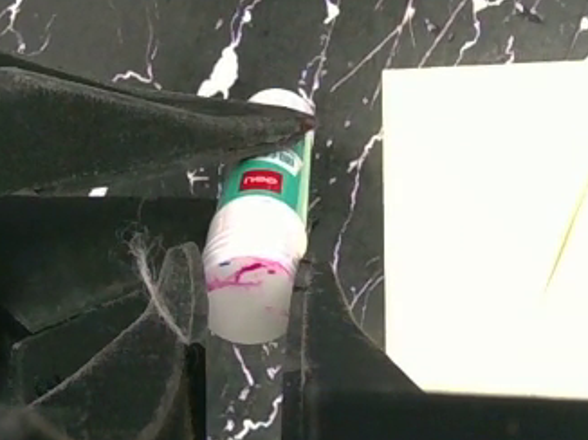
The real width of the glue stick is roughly nineteen millimetres.
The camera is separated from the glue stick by one hundred forty-one millimetres.
